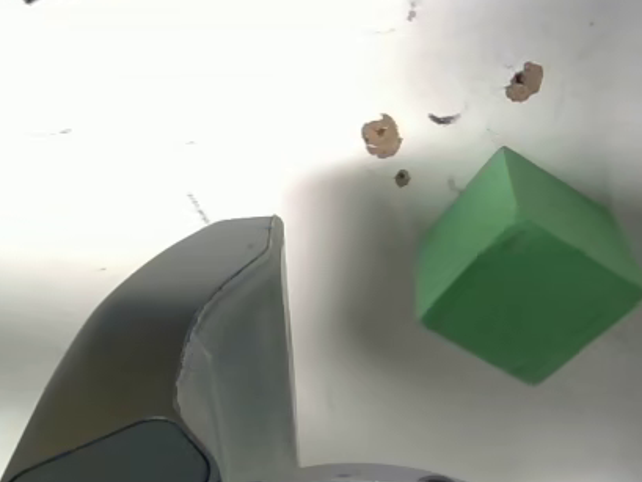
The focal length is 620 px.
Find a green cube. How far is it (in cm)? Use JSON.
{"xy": [526, 270], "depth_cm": 14.4}
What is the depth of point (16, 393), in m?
0.28
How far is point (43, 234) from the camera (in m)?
0.22
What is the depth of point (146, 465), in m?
0.07
